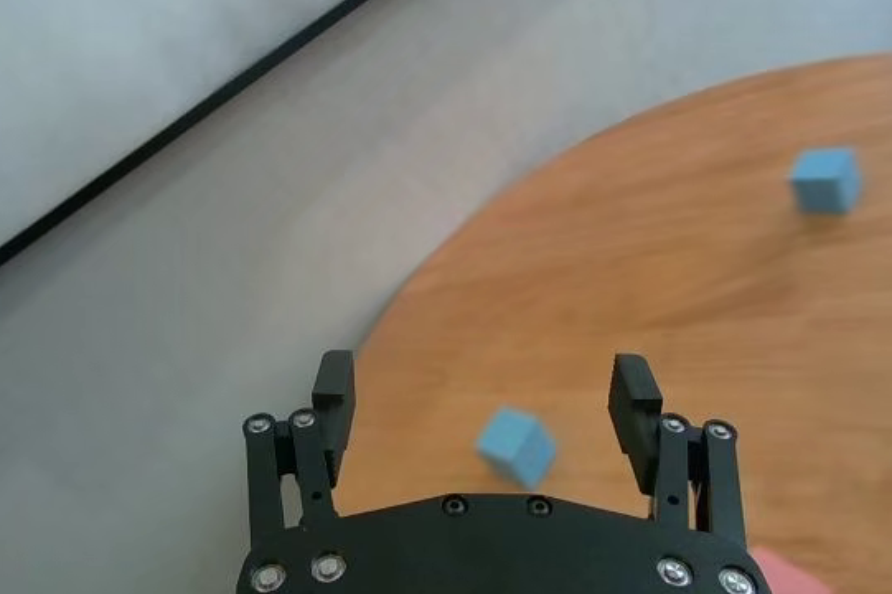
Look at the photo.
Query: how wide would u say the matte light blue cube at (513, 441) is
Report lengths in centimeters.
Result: Approx. 4.1 centimetres.
